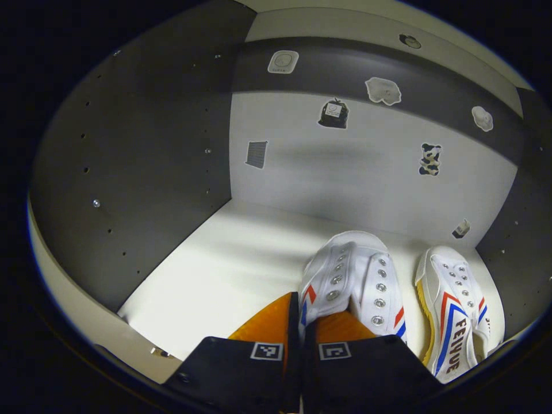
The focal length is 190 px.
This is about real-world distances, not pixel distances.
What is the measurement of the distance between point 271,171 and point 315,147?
0.267 ft

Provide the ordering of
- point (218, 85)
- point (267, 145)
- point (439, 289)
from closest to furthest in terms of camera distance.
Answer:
point (439, 289) → point (218, 85) → point (267, 145)

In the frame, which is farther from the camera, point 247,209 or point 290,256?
point 247,209

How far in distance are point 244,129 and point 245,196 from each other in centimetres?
13.1

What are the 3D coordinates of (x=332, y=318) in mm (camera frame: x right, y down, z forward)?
(31, 76, 87)

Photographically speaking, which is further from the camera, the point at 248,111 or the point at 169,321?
the point at 248,111

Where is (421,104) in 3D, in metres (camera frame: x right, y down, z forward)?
(0.174, -0.150, 0.139)

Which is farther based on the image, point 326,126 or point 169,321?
point 326,126

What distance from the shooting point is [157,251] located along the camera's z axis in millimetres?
178

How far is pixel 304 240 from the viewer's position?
9.71 inches

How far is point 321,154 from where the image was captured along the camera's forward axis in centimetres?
23.6

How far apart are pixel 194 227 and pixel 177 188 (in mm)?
74

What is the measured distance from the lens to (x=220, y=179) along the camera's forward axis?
279 millimetres

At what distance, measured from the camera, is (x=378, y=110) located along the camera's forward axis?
0.17 meters

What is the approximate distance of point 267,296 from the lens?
0.16m

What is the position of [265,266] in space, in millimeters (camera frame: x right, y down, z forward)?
(-14, 77, 202)

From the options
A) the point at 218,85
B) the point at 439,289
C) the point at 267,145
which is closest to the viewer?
the point at 439,289

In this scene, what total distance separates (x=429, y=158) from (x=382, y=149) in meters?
0.07

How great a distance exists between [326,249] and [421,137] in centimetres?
20.4

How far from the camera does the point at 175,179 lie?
7.34 inches

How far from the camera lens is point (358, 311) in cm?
8.9

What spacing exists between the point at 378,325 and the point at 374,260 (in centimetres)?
6.2

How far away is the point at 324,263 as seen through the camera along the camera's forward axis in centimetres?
14.3
